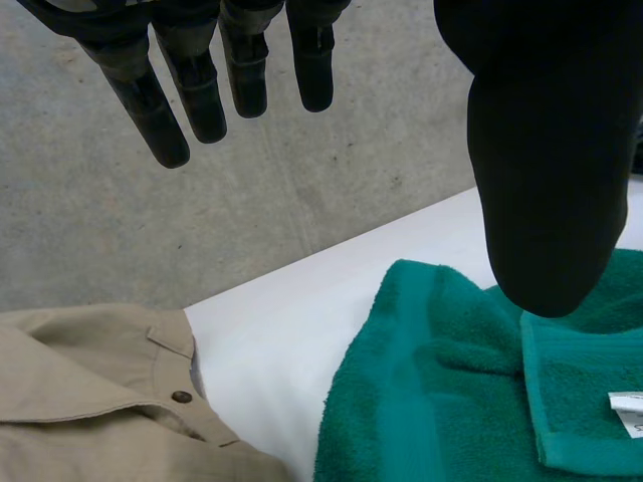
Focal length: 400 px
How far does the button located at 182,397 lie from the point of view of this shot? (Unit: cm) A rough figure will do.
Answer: 36
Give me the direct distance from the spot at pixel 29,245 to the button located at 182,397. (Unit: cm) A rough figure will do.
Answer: 40
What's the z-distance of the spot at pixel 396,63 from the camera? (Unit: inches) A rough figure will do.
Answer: 29
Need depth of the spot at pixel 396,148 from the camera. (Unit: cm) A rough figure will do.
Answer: 77
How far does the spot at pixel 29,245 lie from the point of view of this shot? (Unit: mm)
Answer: 573
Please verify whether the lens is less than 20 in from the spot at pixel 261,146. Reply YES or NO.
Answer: NO
